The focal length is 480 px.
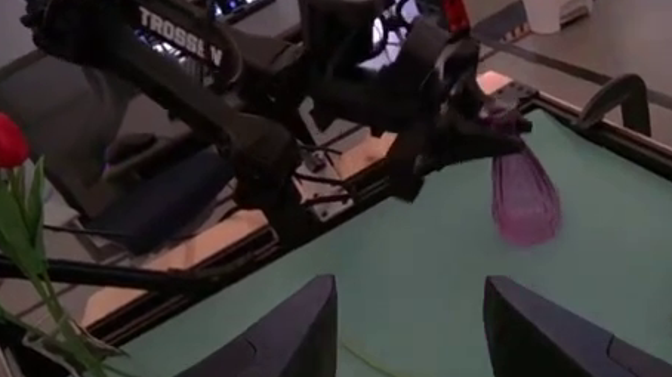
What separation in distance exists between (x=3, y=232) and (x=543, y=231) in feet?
1.623

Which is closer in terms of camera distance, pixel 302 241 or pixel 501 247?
pixel 501 247

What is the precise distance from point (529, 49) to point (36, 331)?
9.193ft

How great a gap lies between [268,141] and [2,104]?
1.554 meters

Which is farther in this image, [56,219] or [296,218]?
[56,219]

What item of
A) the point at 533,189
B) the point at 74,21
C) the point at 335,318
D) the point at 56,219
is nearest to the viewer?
the point at 335,318

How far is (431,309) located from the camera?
1.511ft

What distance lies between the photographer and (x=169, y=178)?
5.861 ft

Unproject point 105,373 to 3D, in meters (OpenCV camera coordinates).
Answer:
(-0.245, 0.198, 0.520)

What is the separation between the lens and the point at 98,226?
1735 millimetres

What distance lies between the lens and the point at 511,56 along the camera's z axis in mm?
2723

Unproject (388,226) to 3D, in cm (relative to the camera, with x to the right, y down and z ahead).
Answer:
(6.5, 4.7, 58.4)

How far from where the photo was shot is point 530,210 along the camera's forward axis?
0.453m

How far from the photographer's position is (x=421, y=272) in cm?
50.5

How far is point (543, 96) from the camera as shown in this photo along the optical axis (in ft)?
2.115

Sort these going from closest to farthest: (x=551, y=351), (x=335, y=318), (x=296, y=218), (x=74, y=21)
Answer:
(x=551, y=351) → (x=335, y=318) → (x=74, y=21) → (x=296, y=218)

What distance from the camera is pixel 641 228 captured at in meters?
0.426

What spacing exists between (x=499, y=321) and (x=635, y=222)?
1.396 feet

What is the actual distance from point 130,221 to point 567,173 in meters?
1.483

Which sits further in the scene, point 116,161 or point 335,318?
point 116,161

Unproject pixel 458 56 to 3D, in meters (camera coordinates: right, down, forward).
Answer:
(0.116, -0.125, 0.456)

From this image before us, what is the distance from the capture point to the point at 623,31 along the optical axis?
243.1 centimetres

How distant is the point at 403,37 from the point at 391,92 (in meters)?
0.049
